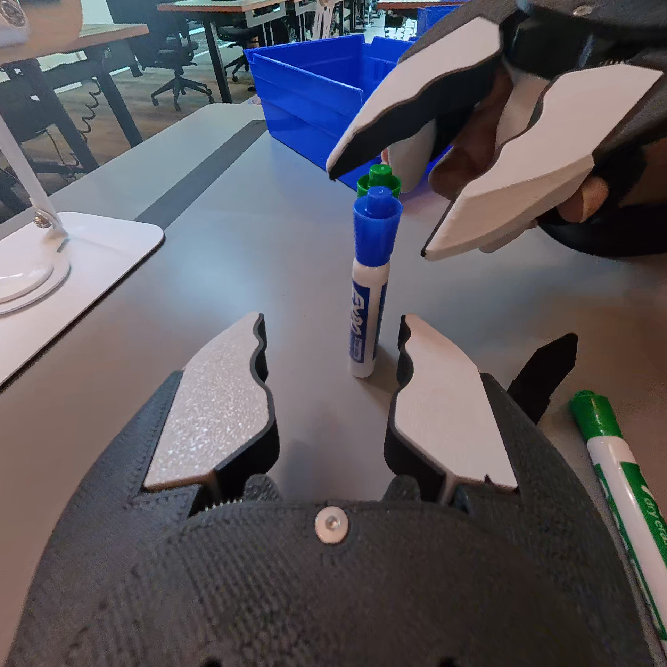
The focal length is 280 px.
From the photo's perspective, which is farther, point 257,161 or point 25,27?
point 257,161

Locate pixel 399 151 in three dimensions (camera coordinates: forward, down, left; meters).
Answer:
(0.142, -0.092, -0.033)

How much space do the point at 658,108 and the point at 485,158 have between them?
7.7 cm

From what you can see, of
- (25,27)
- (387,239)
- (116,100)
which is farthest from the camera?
(116,100)

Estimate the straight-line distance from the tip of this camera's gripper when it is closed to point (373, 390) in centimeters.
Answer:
6.8

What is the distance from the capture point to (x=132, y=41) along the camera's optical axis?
2642 mm

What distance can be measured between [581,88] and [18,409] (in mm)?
332

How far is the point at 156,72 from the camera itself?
154.47 inches

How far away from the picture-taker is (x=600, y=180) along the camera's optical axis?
10.8 cm

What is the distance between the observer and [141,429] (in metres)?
0.071

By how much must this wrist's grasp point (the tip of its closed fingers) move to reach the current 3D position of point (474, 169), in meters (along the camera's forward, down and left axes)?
(0.018, -0.086, -0.082)

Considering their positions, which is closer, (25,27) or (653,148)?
(653,148)

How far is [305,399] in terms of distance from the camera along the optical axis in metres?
0.183

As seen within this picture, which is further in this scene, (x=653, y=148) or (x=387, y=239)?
(x=653, y=148)

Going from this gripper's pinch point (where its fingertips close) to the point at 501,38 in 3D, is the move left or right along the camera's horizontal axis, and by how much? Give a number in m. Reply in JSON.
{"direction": "right", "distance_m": 0.069}

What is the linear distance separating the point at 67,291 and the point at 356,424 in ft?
0.896

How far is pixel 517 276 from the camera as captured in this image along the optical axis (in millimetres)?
249

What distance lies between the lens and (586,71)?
0.323 ft

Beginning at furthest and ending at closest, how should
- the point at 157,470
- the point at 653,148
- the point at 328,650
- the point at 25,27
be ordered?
the point at 25,27, the point at 653,148, the point at 157,470, the point at 328,650

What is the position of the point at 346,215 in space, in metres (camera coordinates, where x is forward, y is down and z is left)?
(0.318, -0.134, -0.015)

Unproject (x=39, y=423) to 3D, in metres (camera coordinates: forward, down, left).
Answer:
(0.177, 0.057, 0.185)

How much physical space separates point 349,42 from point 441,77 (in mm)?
503

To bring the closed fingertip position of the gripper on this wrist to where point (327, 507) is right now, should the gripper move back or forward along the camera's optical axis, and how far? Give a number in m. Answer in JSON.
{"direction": "back", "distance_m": 0.092}

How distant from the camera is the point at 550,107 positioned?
0.317ft

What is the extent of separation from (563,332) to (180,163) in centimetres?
51.3

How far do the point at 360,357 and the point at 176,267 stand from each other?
208 millimetres

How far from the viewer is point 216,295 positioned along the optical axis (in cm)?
24.3
